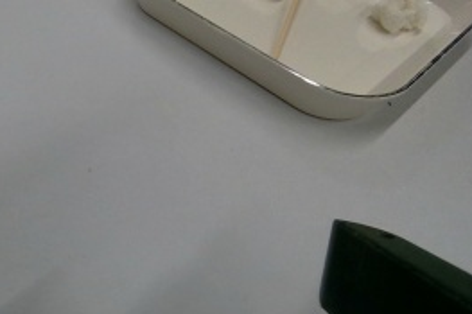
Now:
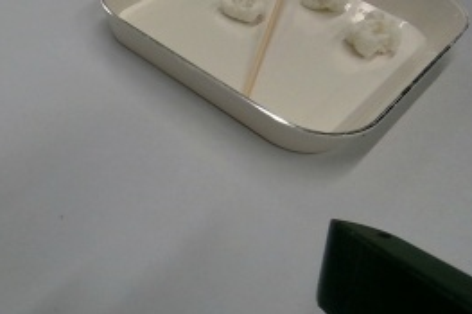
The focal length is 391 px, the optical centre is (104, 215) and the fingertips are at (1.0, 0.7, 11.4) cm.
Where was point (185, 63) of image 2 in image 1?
[213, 27]
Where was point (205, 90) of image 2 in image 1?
[234, 56]
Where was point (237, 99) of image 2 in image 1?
[267, 63]
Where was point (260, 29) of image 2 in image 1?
[285, 4]
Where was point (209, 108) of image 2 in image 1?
[236, 75]
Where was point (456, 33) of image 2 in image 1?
out of view
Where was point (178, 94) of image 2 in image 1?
[205, 61]
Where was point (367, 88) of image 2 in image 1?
[393, 62]
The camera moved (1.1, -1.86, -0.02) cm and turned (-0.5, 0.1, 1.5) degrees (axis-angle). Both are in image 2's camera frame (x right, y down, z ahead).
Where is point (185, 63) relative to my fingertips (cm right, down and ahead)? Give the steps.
In image 1: (213, 27)
Lens distortion: small
Corrected for the turn = (213, 27) rotated by (0.5, -0.1, -1.5) degrees = (208, 20)
Disparity in y = 20 - 63 = -43 px
Pixels from centre = 20 - 215 = -195 px
Depth = (focal length × move down - pixels from centre × move ahead) / disparity = (391 × (-1.86) - (-195) × (-0.02)) / (-43) = (-727.26 - 3.9) / (-43) = -731.16 / (-43) = 17.0 cm
Right of the camera = (x - centre x) × depth / focal length = (185 - 104) × 17.0 / 391 = 3.5 cm
Down from the camera = (y - centre y) × depth / focal length = (63 - 215) × 17.0 / 391 = -6.6 cm
From the fingertips = (right, down, depth) - fingertips = (3.5, -6.6, 17.0) - (1.0, 0.7, 11.4) = (2.5, -7.3, 5.6) cm
Is that point where the fingertips would close? no
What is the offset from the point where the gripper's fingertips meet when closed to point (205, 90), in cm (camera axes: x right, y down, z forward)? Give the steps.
In image 1: (234, 56)
Lens distortion: small
Corrected for the turn = (234, 56) rotated by (0.5, -0.1, -1.5) degrees = (229, 49)
Disparity in y = 49 - 90 = -41 px
Pixels from centre = 49 - 215 = -166 px
Depth = (focal length × move down - pixels from centre × move ahead) / disparity = (391 × (-1.86) - (-166) × (-0.02)) / (-41) = (-727.26 - 3.32) / (-41) = -730.58 / (-41) = 17.8 cm
Right of the camera = (x - centre x) × depth / focal length = (205 - 104) × 17.8 / 391 = 4.6 cm
Down from the camera = (y - centre y) × depth / focal length = (90 - 215) × 17.8 / 391 = -5.7 cm
From the fingertips = (right, down, depth) - fingertips = (4.6, -5.7, 17.8) - (1.0, 0.7, 11.4) = (3.6, -6.4, 6.4) cm
Is that point where the fingertips would close? no
